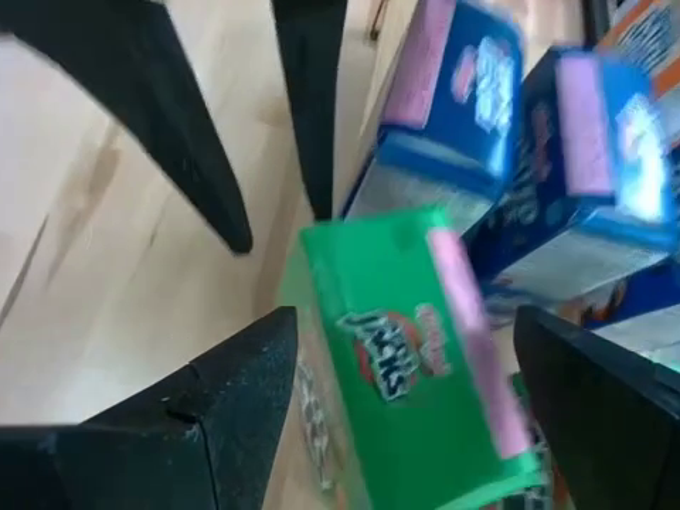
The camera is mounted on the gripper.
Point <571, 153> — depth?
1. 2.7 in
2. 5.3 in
2. 5.3 in
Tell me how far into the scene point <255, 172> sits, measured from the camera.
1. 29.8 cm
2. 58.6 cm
1. 29.8 cm
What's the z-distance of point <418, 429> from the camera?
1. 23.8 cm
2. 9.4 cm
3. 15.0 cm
2. 9.4 cm
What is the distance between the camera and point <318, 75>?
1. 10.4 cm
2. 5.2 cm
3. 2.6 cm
1. 10.4 cm
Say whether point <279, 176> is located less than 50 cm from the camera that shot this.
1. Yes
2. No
1. Yes
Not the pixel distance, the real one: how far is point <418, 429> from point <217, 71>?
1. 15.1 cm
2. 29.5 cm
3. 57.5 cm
2. 29.5 cm
